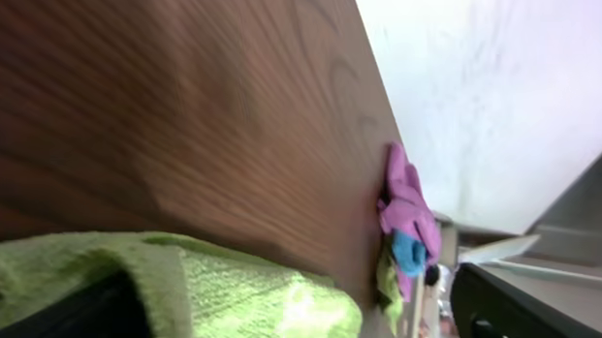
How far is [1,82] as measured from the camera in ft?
0.283

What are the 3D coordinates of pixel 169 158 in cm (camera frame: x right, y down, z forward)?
(-5.8, -0.5, 13.9)

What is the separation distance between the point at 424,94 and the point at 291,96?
38.2 centimetres

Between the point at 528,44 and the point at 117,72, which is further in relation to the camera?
the point at 528,44

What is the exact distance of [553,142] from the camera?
612 millimetres

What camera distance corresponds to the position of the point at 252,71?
0.188 metres

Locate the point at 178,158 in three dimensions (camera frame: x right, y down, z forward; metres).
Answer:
(-0.056, -0.005, 0.144)

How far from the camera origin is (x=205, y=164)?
0.522 feet

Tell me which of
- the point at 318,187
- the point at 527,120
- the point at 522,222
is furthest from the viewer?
the point at 522,222

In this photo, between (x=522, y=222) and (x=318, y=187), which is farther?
(x=522, y=222)

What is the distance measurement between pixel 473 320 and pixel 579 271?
2402 millimetres

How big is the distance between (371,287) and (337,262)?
0.196 meters

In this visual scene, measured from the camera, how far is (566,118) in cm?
53.2

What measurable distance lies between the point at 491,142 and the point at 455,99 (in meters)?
0.191

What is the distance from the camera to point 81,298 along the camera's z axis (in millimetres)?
69

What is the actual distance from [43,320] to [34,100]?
2.63 inches

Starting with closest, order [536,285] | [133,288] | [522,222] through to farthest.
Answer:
[133,288]
[522,222]
[536,285]

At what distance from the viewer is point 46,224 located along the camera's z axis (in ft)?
0.322

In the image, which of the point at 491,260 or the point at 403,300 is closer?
the point at 403,300

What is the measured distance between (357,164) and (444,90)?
24.5 cm

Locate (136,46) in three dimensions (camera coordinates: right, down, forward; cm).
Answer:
(-6.4, -4.7, 12.1)

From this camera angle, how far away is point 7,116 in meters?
0.088

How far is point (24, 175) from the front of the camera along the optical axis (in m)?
0.093
